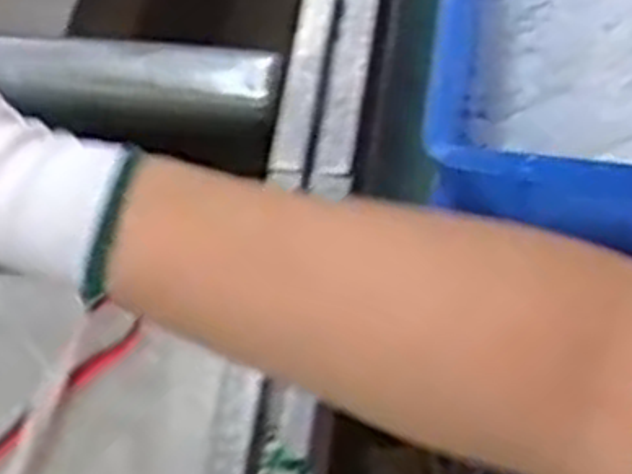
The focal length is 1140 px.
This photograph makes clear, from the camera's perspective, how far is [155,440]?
19.38 inches

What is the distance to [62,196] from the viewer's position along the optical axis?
367 mm

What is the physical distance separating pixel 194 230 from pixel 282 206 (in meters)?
0.029

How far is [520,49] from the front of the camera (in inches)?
20.88

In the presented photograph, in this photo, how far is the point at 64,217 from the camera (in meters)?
0.368

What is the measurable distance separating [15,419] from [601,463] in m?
0.258

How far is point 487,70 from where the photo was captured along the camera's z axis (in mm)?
532

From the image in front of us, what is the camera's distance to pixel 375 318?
35.7 centimetres

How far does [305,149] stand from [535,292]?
24.2 centimetres

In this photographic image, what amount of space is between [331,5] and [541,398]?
33.6 centimetres

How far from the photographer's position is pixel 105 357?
510 millimetres

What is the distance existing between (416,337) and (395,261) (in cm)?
2.6

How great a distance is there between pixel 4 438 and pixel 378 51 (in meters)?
0.259

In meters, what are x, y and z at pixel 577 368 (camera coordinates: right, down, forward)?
(0.079, 0.040, 0.343)

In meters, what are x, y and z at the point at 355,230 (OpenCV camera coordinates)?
(0.013, -0.002, 0.355)

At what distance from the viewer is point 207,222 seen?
0.367m

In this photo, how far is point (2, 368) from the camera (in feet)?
1.699

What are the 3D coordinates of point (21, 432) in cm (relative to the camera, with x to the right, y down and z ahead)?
(-12.0, 8.0, 48.7)
